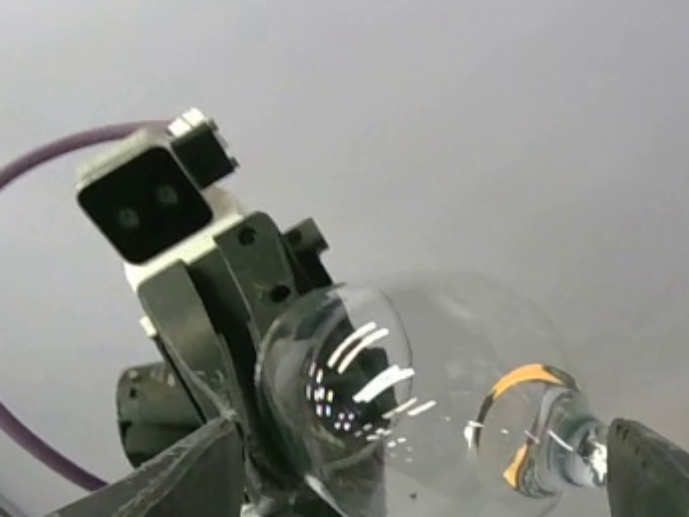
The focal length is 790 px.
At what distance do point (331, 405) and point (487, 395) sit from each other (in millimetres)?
45

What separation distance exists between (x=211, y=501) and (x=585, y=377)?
26.45 inches

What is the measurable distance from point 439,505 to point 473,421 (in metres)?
0.026

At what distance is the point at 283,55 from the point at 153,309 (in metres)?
0.390

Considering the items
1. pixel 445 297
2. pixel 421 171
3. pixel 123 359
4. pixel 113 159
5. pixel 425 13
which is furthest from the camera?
pixel 123 359

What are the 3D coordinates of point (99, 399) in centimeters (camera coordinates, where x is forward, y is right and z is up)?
(76.7, -23.2, -13.6)

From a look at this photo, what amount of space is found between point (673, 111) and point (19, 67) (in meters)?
0.527

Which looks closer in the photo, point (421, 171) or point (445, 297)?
point (445, 297)

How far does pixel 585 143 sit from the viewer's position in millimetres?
659

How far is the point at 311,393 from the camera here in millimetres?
216

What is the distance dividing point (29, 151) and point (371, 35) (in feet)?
0.964

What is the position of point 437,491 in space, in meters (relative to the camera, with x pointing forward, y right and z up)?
(0.192, 0.023, -0.059)

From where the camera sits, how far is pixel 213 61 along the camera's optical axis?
0.648 m

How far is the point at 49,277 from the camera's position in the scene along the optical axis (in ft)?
2.365

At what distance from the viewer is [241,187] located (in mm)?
685

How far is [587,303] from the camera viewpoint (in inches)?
28.04

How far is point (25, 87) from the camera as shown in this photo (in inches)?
26.03

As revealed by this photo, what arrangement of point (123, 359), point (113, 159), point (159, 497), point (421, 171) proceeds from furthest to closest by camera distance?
point (123, 359) > point (421, 171) > point (113, 159) > point (159, 497)

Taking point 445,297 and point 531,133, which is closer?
point 445,297

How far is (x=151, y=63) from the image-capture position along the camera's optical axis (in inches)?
25.63

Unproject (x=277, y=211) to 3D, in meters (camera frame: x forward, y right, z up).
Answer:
(0.691, -0.056, 0.039)

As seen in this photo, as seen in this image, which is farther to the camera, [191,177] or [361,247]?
[361,247]

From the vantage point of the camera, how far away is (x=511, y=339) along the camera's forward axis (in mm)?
195
